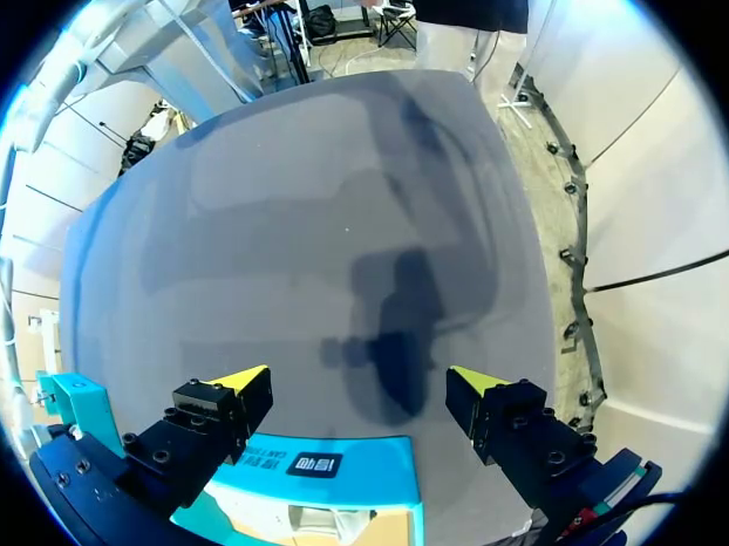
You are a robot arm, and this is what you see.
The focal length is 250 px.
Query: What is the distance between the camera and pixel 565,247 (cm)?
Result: approx. 103.5cm
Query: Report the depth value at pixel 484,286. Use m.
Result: approx. 0.304m
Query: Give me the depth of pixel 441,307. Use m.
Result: approx. 0.305m
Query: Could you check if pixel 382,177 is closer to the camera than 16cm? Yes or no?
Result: no
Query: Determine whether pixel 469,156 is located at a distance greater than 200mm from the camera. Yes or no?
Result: yes
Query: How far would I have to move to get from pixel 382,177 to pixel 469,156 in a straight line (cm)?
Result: approx. 14.9cm
